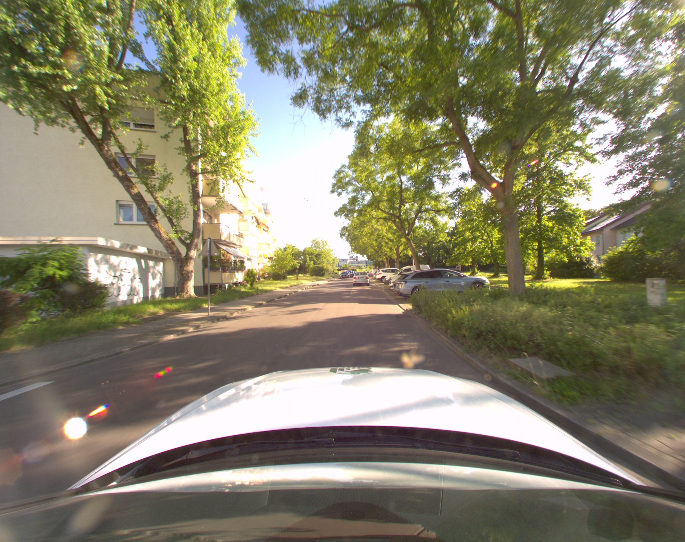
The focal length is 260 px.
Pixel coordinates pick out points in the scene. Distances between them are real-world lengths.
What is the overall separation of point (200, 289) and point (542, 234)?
26.0 metres

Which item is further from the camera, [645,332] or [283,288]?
[283,288]

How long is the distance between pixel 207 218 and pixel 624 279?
30.3 meters

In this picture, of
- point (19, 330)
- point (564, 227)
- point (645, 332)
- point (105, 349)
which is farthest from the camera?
point (564, 227)

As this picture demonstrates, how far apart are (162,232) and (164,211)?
153cm

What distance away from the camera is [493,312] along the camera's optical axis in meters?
5.36

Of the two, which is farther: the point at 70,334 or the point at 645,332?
the point at 70,334

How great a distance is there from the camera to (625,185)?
11.3m

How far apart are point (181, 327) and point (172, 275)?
9319mm

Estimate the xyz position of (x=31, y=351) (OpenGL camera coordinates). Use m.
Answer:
(-6.72, -1.72, -5.45)

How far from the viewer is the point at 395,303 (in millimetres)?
12982

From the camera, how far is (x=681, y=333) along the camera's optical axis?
146 inches

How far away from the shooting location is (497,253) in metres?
29.5

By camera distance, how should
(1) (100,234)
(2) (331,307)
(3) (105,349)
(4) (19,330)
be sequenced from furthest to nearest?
(1) (100,234), (2) (331,307), (4) (19,330), (3) (105,349)

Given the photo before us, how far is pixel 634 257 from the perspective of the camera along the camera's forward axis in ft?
58.2

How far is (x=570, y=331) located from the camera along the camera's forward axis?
369 cm

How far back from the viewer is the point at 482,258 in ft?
102

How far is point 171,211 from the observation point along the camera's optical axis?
12.5m

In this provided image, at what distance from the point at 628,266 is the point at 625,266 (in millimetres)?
277

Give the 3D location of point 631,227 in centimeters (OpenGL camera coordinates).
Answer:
(1339, 194, -1207)

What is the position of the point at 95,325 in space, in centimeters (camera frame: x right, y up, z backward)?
(-707, -155, -720)

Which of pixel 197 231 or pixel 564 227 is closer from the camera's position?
pixel 197 231

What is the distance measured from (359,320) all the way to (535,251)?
25197mm
